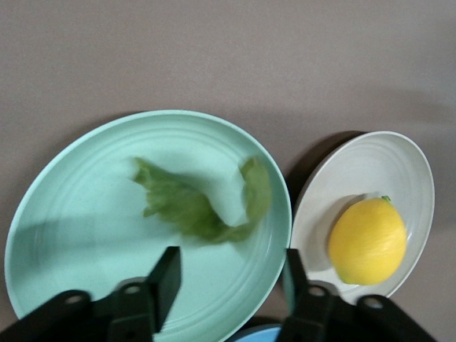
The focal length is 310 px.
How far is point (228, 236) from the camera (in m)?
0.247
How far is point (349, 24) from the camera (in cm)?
28.1
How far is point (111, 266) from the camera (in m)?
0.219
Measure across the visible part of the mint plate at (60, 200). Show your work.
True span ≈ 19.5 cm
Edges: (22, 200), (288, 246)
Span in pixels = √((288 - 22)² + (246 - 200)²) = 270 px
